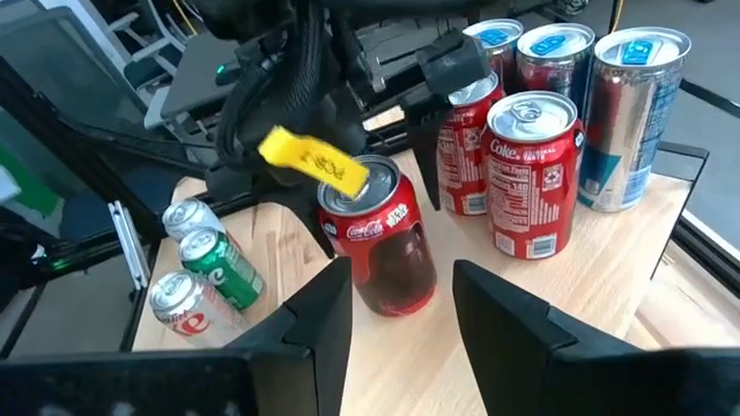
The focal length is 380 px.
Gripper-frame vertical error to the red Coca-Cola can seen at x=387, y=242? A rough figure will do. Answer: You'd move 2 in down.
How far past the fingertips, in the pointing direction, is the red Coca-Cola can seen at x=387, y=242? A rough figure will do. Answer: 5 in or so.
